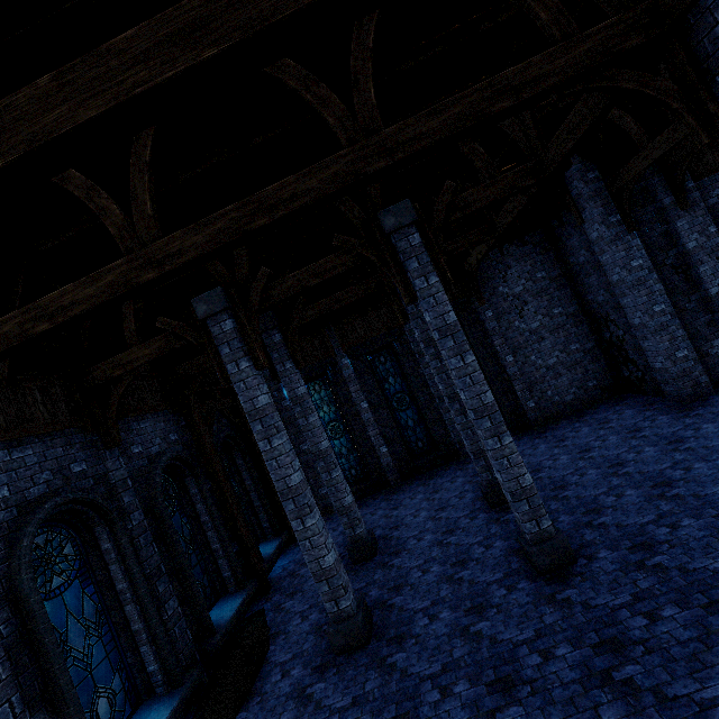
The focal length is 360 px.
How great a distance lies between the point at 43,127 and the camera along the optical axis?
2.22 meters

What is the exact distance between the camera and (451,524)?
9641mm

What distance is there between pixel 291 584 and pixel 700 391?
515 inches

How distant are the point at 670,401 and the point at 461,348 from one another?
917cm

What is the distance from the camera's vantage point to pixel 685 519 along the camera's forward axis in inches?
247

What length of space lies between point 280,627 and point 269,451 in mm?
4678

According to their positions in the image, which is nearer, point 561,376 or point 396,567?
point 396,567

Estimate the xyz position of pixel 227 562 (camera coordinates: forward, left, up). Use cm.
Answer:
(969, 356, -546)

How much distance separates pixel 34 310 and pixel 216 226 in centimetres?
253

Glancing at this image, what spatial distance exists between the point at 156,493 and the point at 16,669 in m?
3.52

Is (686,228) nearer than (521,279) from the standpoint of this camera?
Yes

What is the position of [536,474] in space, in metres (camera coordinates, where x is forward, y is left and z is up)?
(10.32, -5.08, -3.31)

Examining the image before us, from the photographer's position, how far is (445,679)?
5.26 m

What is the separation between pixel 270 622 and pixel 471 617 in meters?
5.18

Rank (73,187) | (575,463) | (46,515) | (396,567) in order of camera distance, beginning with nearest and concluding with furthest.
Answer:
(73,187)
(46,515)
(396,567)
(575,463)

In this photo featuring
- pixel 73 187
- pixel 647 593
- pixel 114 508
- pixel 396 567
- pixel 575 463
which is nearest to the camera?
pixel 73 187

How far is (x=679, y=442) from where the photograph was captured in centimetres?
879

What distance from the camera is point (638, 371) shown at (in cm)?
1253

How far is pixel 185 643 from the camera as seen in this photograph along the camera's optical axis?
7.39 m

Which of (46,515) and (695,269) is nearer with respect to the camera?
(46,515)

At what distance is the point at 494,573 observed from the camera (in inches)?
276

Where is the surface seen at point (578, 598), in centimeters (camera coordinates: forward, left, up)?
(564, -343, -375)

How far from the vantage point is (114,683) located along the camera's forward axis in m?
6.24
